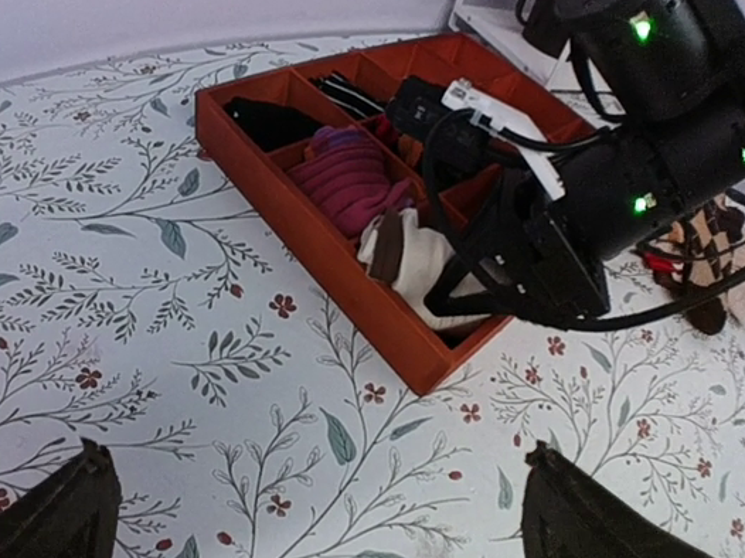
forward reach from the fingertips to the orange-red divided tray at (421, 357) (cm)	14.5
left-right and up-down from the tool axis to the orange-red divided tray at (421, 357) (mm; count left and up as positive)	(-57, -86)
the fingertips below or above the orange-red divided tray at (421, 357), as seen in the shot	below
